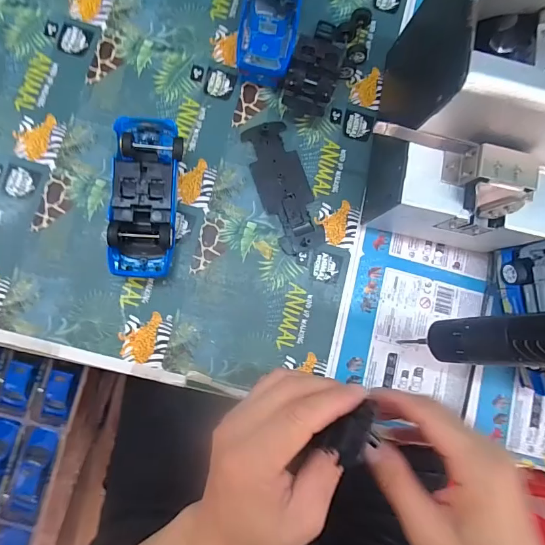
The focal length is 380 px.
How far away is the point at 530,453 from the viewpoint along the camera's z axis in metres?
0.36

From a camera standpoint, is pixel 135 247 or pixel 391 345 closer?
pixel 135 247

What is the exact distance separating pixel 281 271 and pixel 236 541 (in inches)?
7.87

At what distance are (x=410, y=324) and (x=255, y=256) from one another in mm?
157

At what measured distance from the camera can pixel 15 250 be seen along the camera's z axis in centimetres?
31.3

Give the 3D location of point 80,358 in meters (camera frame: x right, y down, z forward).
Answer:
(-0.162, 0.072, 0.315)

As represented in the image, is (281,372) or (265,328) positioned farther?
(265,328)

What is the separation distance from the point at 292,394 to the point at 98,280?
0.19 m

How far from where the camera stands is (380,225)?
368mm

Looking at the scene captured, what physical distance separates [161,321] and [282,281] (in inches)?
4.44

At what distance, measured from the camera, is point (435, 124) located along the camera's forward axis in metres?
0.30

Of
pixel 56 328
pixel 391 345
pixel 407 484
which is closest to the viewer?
pixel 407 484

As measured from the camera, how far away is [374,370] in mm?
353

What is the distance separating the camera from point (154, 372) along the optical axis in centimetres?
32.3

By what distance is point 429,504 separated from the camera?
24.9 centimetres

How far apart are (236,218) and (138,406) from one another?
0.32m

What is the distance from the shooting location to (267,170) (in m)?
0.35

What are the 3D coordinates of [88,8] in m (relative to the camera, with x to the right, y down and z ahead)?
(-0.175, -0.251, 0.341)

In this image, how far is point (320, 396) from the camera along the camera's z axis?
0.23 m

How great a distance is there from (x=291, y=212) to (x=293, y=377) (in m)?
0.16

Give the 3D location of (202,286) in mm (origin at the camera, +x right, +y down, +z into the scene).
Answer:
(-63, 12, 335)

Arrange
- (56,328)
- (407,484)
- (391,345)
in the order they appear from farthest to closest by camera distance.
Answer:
(391,345), (56,328), (407,484)
